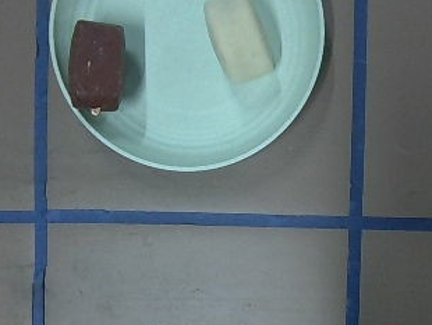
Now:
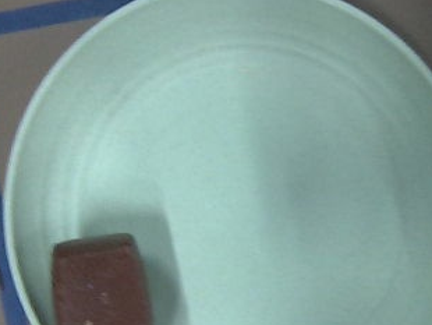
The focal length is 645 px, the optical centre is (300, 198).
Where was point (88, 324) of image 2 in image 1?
[88, 62]
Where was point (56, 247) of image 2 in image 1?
[78, 22]
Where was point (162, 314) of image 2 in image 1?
[130, 85]
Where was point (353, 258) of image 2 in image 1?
[249, 74]
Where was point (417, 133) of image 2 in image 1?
[298, 5]
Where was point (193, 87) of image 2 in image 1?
out of view
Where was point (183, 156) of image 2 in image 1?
out of view
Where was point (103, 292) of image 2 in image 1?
[100, 47]
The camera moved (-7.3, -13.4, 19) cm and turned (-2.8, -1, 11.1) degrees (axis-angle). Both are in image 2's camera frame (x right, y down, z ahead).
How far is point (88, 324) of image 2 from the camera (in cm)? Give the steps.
In image 1: (88, 62)
Lens distortion: small
With the camera's turn undone = (88, 62) rotated by (2.8, 1, -11.1) degrees = (73, 73)
Disparity in y = 73 - 324 = -251 px
Pixels from centre = 73 - 198 = -125 px
Depth = (focal length * move down - pixels from centre * move ahead) / disparity = (645 * (-13.4) - (-125) * 19) / (-251) = (-8643 - (-2375)) / (-251) = -6268 / (-251) = 25.0 cm
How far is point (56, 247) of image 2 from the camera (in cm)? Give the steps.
In image 1: (78, 22)
Lens distortion: small
With the camera's turn undone = (78, 22) rotated by (2.8, 1, -11.1) degrees = (55, 35)
Disparity in y = 35 - 247 = -212 px
Pixels from centre = 35 - 198 = -163 px
Depth = (focal length * move down - pixels from centre * move ahead) / disparity = (645 * (-13.4) - (-163) * 19) / (-212) = (-8643 - (-3097)) / (-212) = -5546 / (-212) = 26.2 cm
